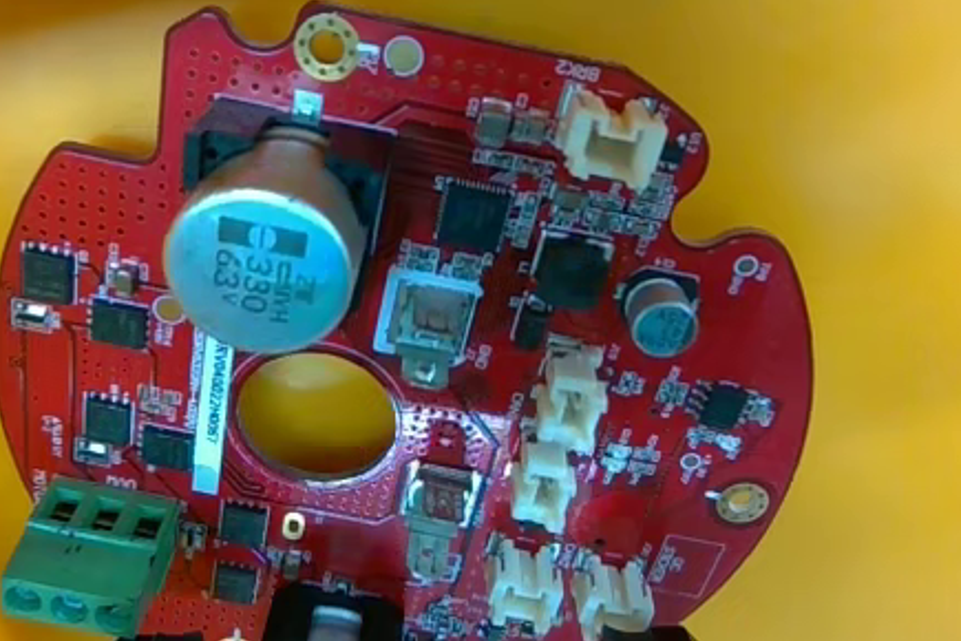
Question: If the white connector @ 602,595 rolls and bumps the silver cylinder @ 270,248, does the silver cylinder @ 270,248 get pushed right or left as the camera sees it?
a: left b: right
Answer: a

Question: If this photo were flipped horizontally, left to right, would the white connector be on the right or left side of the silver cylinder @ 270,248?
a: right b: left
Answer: b

